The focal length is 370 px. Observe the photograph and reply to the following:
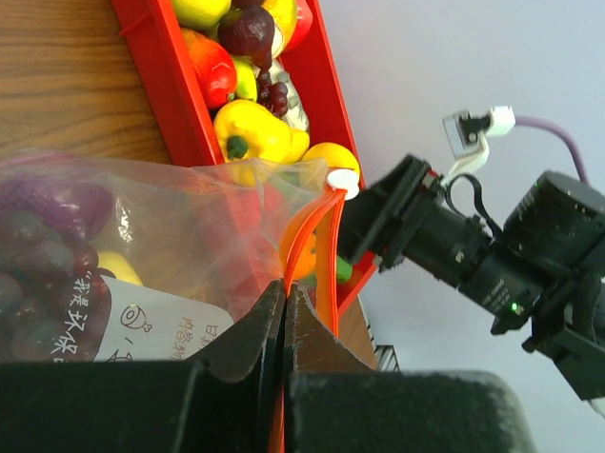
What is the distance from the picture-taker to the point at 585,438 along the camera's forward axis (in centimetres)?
67.2

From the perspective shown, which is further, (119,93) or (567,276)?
(119,93)

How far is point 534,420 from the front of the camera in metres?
0.703

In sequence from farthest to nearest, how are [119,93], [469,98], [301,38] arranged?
[469,98], [301,38], [119,93]

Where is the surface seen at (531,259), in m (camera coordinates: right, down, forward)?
(0.170, 0.024, 0.271)

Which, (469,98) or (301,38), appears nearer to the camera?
(301,38)

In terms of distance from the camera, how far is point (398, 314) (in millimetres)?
747

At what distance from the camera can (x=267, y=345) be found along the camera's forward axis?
0.276 ft

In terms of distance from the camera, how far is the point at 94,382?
0.032 m

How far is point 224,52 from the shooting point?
32.8 centimetres

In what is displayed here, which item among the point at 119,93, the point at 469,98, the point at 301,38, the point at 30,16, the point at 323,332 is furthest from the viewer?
the point at 469,98

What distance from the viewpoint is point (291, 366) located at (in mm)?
72

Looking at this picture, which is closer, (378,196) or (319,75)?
(378,196)

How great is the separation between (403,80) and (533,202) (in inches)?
14.55

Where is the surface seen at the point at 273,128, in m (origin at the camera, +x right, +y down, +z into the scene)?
(-0.025, -0.086, 0.330)

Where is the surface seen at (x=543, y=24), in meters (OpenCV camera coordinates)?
(0.306, -0.257, 0.463)

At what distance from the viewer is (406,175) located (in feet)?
0.950

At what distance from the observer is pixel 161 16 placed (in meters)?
0.294

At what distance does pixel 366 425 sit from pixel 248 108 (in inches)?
12.89

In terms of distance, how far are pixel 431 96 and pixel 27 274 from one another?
1.789 ft

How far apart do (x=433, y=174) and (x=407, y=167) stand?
0.030 m

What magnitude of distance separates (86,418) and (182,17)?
36.2 centimetres

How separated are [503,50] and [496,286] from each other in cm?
37.0
